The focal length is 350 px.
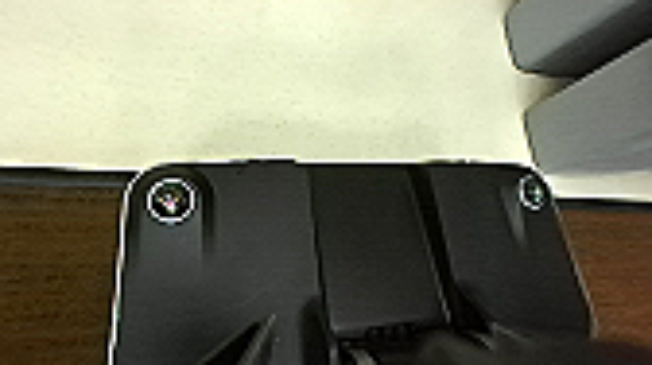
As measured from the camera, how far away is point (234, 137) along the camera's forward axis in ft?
2.474

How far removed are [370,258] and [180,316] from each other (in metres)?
0.253

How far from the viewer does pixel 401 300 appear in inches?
19.13

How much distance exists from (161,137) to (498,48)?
956 mm

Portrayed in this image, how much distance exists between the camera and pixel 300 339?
0.409m

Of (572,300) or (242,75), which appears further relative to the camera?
(242,75)

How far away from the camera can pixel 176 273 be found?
41.2cm

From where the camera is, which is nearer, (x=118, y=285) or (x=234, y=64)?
(x=118, y=285)

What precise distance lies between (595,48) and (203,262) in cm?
110.6

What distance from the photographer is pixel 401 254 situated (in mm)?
515

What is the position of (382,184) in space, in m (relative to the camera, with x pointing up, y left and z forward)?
(-0.003, -0.090, 0.558)

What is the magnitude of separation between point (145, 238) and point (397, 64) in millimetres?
754

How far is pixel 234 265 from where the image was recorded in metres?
0.429

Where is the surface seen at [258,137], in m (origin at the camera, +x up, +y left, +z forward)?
(0.097, 0.147, 0.769)

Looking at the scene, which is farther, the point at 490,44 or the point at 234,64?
the point at 490,44

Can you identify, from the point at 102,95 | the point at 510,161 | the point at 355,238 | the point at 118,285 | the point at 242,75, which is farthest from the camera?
the point at 510,161

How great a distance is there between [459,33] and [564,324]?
2.648ft

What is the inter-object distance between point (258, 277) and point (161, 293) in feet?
0.359

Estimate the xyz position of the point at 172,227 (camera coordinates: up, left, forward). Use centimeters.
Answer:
(-5.4, 18.3, 42.3)

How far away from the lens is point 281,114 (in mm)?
800

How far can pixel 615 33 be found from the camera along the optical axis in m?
0.889

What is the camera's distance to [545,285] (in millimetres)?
534

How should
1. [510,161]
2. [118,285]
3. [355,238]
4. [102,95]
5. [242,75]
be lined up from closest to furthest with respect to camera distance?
[118,285] < [355,238] < [102,95] < [242,75] < [510,161]
